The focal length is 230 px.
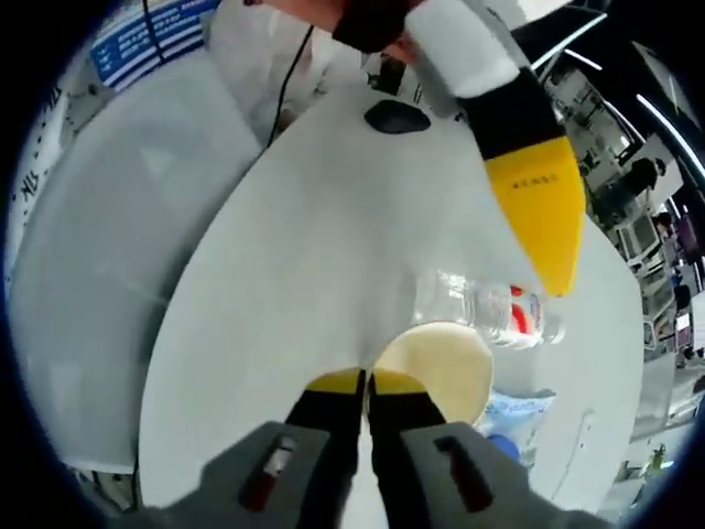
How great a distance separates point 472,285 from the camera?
0.21 m

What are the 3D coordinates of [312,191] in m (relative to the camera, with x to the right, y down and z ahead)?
(-0.051, -0.077, 0.222)

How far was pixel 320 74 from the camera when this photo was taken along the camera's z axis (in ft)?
1.55

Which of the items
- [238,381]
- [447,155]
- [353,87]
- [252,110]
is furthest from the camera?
[252,110]

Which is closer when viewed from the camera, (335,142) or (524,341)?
(524,341)

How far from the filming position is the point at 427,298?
0.20m

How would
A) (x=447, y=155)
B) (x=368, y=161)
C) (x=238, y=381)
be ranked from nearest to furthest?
(x=238, y=381), (x=368, y=161), (x=447, y=155)

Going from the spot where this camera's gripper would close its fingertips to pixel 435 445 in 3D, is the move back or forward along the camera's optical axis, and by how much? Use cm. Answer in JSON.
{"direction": "back", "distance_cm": 7.9}

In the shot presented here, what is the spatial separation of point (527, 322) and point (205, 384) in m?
0.27

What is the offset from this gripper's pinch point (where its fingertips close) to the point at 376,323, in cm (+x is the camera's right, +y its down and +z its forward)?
(0.0, -0.9, 5.8)

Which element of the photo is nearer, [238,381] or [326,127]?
[238,381]

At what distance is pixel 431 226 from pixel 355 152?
126 millimetres

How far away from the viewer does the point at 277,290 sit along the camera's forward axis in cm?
18.0

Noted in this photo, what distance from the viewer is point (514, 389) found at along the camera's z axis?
181mm

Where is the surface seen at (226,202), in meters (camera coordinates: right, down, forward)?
(-0.140, -0.067, 0.201)

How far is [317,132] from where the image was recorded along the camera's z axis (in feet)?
0.85

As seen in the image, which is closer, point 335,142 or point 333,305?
point 333,305

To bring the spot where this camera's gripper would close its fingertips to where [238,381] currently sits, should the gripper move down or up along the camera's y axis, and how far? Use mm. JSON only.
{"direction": "down", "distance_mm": 35}

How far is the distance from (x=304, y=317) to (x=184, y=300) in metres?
0.11

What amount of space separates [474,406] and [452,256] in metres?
0.15

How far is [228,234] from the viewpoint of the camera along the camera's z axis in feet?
0.62

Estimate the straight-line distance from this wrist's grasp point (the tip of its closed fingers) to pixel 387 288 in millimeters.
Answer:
81

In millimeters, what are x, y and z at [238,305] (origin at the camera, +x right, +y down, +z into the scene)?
(-102, 32, 169)

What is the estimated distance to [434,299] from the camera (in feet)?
0.67

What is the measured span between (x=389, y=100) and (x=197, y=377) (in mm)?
395

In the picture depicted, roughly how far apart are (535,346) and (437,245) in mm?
174

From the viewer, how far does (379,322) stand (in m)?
0.19
